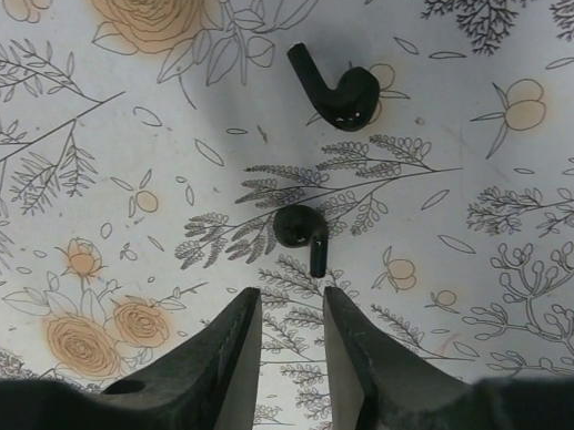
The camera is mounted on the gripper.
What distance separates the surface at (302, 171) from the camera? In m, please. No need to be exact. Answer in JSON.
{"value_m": 0.17}
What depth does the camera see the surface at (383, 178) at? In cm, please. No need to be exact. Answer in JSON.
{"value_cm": 16}
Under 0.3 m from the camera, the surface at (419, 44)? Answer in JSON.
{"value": true}
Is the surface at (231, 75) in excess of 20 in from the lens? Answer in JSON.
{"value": false}
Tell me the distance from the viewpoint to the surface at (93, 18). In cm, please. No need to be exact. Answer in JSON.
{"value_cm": 16}
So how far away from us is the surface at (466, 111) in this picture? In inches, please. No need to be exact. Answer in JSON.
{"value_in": 6}
